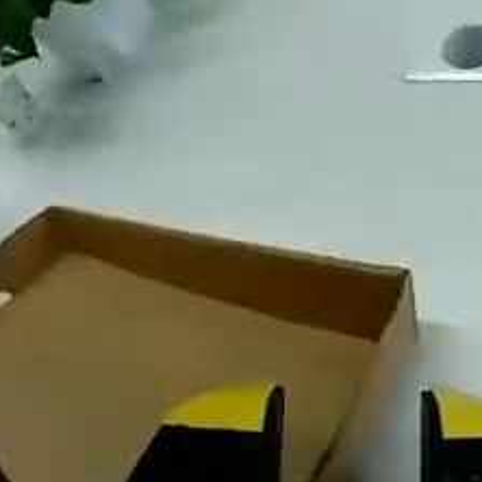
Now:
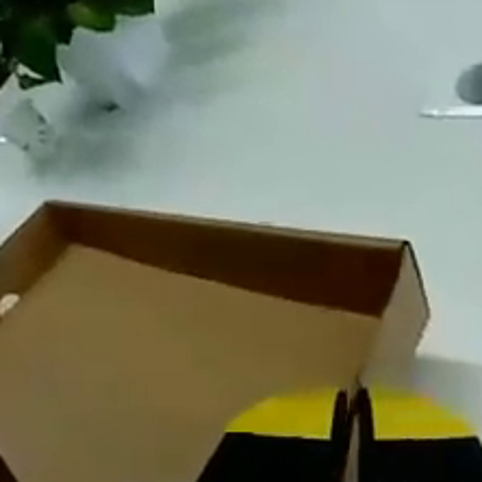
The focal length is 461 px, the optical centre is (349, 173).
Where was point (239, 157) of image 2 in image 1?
[219, 127]
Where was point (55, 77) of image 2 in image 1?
[32, 52]
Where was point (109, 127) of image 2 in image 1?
[92, 100]
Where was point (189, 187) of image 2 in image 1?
[169, 159]
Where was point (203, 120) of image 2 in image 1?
[184, 89]
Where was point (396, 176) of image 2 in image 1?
[377, 146]
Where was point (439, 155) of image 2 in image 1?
[423, 122]
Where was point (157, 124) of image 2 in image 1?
[139, 95]
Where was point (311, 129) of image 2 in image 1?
[292, 96]
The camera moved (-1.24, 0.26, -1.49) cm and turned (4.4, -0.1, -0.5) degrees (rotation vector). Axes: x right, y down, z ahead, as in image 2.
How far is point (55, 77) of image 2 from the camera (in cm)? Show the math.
In image 1: (32, 52)
Lens distortion: too large to triangulate
Depth ≈ 38.4 cm
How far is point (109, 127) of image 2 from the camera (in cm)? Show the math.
In image 1: (92, 100)
Lens distortion: too large to triangulate
Depth ≈ 53.5 cm
